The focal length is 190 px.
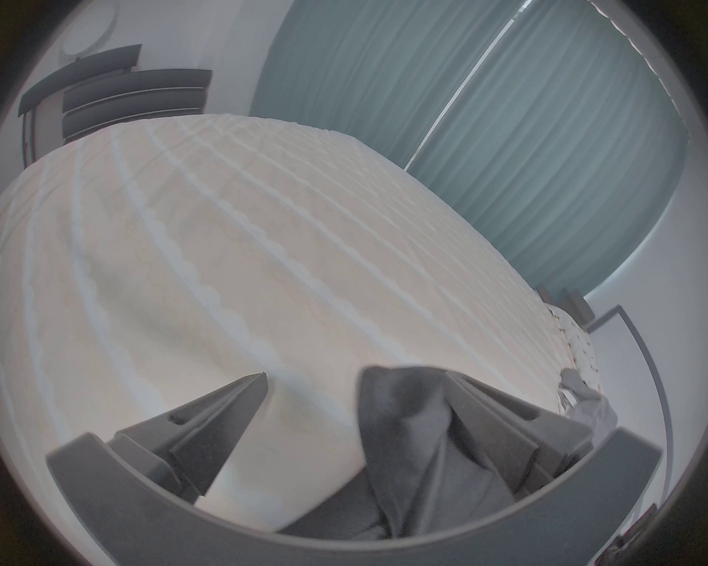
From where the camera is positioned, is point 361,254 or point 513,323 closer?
point 361,254

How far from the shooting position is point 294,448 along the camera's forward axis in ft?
0.288

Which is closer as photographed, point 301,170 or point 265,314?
point 265,314

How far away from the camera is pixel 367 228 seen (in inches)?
11.12

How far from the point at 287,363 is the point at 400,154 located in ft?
4.616

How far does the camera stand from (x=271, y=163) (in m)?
0.283

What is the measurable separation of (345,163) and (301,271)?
1.425ft

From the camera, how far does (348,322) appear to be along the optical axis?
163 mm

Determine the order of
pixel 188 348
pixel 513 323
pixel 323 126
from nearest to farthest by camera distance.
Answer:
1. pixel 188 348
2. pixel 513 323
3. pixel 323 126

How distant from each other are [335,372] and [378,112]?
4.957 feet

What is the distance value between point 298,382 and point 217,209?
0.185m

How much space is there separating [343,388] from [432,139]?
4.611 ft

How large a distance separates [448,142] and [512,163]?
0.424m

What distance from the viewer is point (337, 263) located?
20.3 cm

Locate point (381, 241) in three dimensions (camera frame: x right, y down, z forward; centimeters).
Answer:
(4.2, -6.1, 27.8)

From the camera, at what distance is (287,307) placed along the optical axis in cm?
14.4

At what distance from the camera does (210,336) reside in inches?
4.08

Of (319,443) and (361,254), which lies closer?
(319,443)

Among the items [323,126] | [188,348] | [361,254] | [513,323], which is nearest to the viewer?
[188,348]

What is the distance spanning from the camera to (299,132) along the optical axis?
504mm

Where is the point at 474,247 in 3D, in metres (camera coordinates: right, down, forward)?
(0.416, -0.124, 0.585)

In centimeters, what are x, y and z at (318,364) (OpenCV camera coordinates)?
(-2.5, 5.8, 12.9)

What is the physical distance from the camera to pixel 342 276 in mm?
195
